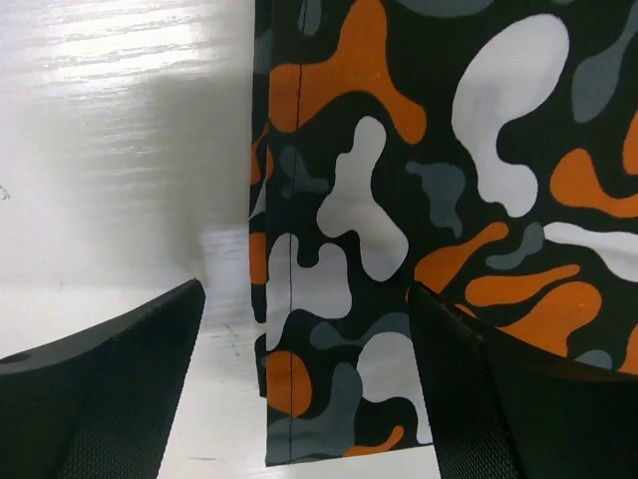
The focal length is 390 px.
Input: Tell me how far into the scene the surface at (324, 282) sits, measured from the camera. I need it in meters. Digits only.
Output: 0.154
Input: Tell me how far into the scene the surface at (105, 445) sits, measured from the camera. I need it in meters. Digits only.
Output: 0.084
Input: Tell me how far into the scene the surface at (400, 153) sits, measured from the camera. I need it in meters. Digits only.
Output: 0.129
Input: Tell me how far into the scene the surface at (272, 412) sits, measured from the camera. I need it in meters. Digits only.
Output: 0.185
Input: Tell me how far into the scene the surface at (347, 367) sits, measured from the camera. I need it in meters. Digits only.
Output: 0.179
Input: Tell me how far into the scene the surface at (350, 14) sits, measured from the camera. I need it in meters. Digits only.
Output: 0.106
